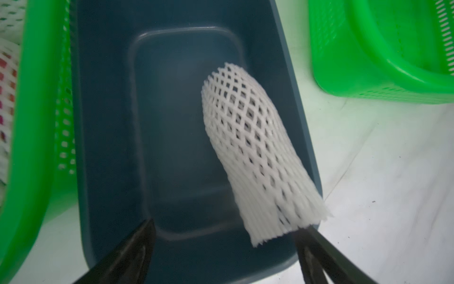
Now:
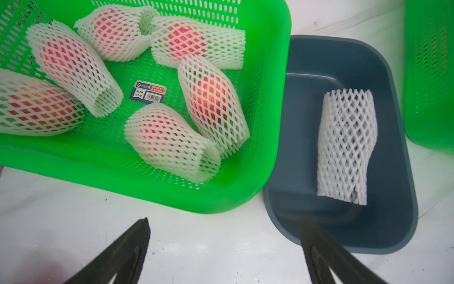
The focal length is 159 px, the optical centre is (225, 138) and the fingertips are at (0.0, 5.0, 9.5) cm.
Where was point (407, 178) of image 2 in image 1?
[307, 152]
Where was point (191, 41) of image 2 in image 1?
out of view
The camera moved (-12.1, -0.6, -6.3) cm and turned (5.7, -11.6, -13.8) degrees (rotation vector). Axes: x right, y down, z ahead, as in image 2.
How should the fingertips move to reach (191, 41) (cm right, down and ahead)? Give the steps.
Match in image 1: out of view, so can't triangulate
Depth by eye ≈ 21.6 cm
Right of the camera ≈ -4.6 cm
Down from the camera ≈ -12.2 cm
From the fingertips = (right, down, depth) - fingertips = (-4.6, -12.2, 21.6) - (0.0, 5.0, 9.5) = (-4.6, -17.2, 12.1) cm
Between the fingers? no
